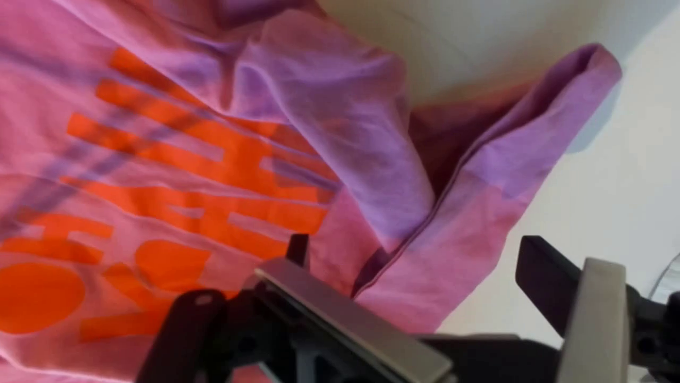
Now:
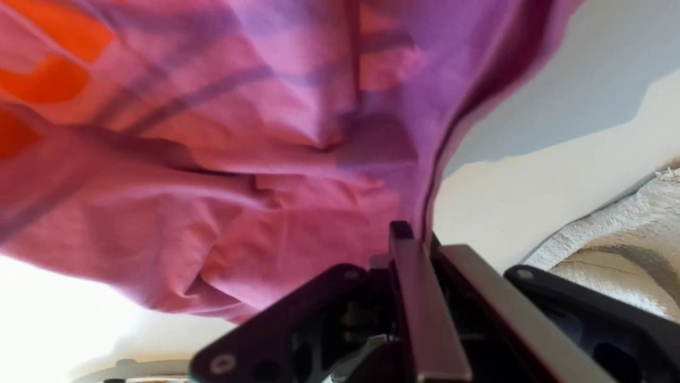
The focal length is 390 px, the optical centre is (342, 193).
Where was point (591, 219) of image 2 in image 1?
out of view
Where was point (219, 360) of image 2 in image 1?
on the gripper
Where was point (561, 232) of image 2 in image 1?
[673, 268]
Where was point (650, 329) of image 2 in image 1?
on the gripper
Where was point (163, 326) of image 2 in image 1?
out of view
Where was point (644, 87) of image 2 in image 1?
out of view
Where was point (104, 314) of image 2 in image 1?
out of view
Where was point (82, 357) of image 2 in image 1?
out of view
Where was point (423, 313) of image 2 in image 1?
on the gripper
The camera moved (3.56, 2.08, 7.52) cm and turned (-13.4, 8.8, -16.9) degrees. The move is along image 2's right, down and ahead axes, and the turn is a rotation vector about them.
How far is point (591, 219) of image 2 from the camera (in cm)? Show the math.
Same point in image 1: out of view, so can't triangulate
Depth ≈ 28.1 cm
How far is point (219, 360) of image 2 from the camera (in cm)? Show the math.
Same point in image 1: it moves with the camera, so can't triangulate
Depth ≈ 8.0 cm
